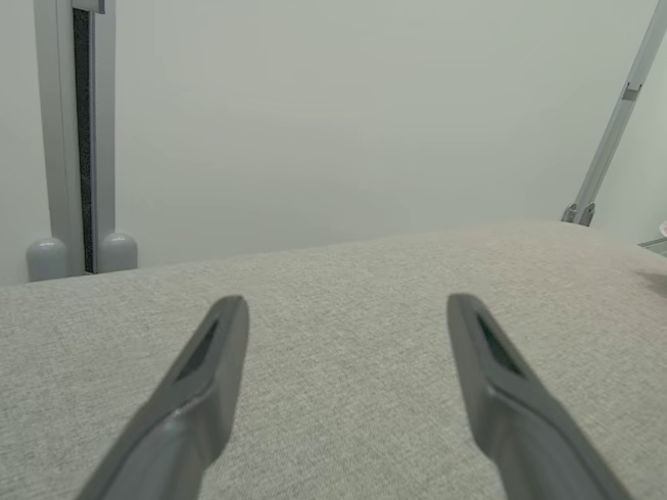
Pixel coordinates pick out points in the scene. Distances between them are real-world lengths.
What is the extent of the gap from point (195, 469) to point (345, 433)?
0.121 meters

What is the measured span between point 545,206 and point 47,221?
3.012 ft

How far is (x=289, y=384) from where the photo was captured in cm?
20.8

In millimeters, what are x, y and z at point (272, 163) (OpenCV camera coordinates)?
(-77, -110, 654)

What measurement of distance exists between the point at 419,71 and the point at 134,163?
402 millimetres

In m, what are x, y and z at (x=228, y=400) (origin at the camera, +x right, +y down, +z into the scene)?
(-0.018, 0.026, 0.085)

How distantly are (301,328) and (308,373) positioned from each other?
37mm

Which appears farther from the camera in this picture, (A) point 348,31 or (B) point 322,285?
(A) point 348,31

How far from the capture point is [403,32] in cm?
66.7

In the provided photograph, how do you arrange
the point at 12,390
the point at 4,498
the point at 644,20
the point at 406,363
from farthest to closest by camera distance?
the point at 644,20 > the point at 406,363 > the point at 12,390 > the point at 4,498

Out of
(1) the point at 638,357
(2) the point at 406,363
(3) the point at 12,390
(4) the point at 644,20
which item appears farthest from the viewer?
(4) the point at 644,20

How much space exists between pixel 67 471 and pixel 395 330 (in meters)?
0.160

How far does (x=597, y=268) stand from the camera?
0.420 m

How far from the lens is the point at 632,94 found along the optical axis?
101.7 cm

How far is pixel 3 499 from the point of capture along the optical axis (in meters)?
0.142

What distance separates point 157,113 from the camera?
1.808 feet

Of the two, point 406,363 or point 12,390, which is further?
point 406,363

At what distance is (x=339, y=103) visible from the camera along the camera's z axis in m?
0.665

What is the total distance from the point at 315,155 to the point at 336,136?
4.0 cm

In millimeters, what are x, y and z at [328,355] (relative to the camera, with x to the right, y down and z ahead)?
(-2, 49, 230)

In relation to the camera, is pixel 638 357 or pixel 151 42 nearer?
pixel 638 357

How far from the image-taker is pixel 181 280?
290mm

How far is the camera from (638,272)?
0.432 m
